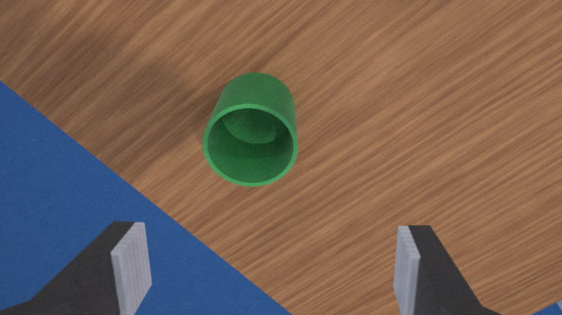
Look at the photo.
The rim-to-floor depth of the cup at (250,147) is 0.046 m.
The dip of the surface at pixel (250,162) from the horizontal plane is 89 deg.
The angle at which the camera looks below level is 59 deg.
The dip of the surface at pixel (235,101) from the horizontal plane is 89 deg.
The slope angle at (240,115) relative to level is 0 deg.
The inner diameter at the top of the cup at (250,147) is 0.049 m.
